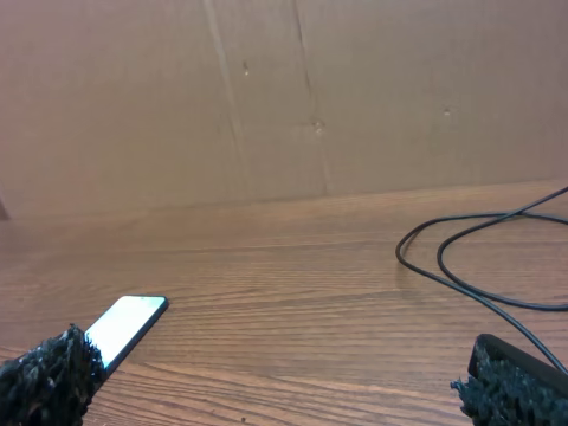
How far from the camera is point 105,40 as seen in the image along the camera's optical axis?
0.669m

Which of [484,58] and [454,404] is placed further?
[484,58]

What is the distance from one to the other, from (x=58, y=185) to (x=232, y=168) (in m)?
0.439

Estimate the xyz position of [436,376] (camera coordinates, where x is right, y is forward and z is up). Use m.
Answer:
(0.118, 0.296, -0.127)

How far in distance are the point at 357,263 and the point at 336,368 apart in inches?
6.24

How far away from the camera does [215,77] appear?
24.97 inches

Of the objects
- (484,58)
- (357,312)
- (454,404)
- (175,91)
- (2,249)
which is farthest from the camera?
(2,249)

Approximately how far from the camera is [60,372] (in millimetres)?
80

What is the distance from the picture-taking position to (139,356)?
1.286 ft

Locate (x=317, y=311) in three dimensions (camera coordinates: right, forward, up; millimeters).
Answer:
(35, 394, -101)

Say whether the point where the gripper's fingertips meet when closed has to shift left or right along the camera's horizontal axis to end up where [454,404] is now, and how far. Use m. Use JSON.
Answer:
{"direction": "right", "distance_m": 0.122}

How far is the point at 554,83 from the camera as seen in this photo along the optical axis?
49.1cm

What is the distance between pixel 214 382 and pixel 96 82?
2.012 ft

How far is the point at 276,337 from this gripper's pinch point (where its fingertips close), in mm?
292

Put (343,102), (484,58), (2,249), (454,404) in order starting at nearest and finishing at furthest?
(454,404), (484,58), (343,102), (2,249)

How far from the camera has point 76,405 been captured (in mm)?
86

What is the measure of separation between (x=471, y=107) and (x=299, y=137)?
257 millimetres

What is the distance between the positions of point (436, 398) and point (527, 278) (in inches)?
6.75

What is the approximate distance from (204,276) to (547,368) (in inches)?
18.31

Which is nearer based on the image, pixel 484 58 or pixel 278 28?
pixel 484 58

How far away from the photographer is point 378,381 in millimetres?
304

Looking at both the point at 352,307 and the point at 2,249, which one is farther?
the point at 2,249

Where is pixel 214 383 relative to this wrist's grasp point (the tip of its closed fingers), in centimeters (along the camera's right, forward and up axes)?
(-6.1, 24.3, -11.6)

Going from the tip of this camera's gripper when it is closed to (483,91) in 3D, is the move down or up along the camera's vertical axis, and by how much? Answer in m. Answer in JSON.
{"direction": "up", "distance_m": 0.201}

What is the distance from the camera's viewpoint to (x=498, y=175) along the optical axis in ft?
1.837

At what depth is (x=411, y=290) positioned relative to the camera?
39.4 cm

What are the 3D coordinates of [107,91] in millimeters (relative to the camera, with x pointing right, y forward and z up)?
(-330, 712, 226)
